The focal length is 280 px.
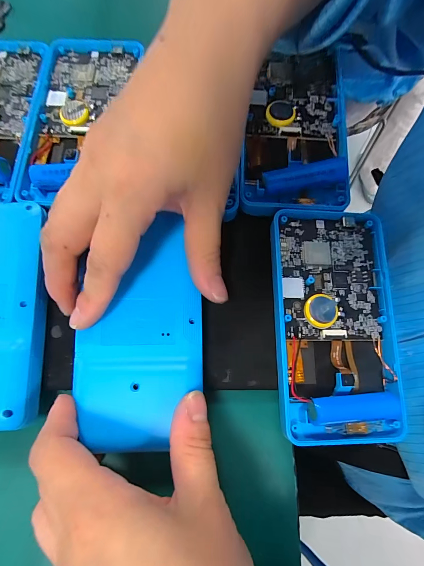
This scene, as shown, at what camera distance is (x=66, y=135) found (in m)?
0.223

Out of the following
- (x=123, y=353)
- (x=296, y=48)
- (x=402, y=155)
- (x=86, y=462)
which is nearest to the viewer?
(x=86, y=462)

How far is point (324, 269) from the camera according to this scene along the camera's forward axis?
178 mm

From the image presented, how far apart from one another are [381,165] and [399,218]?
3.082ft

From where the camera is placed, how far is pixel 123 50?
0.825ft

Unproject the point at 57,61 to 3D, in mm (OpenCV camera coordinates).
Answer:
(-116, -156, 250)

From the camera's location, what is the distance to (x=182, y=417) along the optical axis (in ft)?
0.399

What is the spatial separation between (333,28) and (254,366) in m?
0.195

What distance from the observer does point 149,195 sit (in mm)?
128

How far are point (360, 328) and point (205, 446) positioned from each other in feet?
0.381

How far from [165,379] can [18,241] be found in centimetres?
12.4

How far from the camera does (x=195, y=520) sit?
0.083 m

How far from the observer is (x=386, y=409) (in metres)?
0.139

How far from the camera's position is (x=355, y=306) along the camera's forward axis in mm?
172

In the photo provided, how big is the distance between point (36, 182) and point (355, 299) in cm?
21.5

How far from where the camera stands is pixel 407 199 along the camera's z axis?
0.191 meters

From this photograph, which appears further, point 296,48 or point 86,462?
point 296,48

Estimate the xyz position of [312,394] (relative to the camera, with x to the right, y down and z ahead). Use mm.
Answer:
(58, 67, 151)

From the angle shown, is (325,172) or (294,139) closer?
(325,172)

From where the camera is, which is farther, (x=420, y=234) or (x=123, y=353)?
(x=420, y=234)

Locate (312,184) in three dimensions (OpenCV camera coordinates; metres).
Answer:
(0.064, -0.056, 0.196)

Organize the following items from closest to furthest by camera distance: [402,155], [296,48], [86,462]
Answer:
1. [86,462]
2. [402,155]
3. [296,48]

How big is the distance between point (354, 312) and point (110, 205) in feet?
0.481
